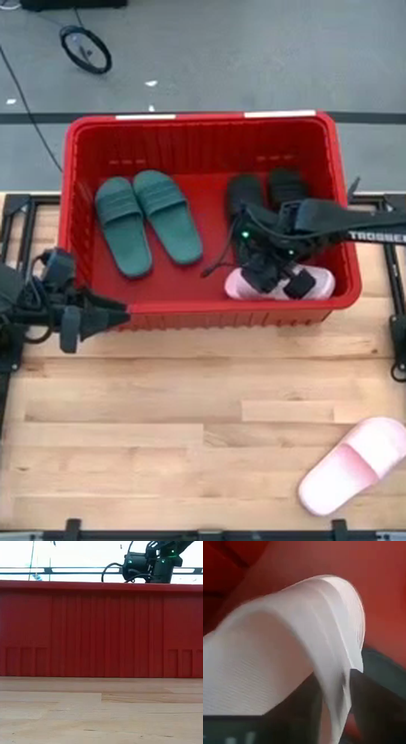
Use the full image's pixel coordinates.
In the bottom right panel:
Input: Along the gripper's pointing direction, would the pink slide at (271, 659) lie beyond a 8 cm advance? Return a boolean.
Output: false
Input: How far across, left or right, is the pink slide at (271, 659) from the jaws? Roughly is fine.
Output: 0.05 m to the left.
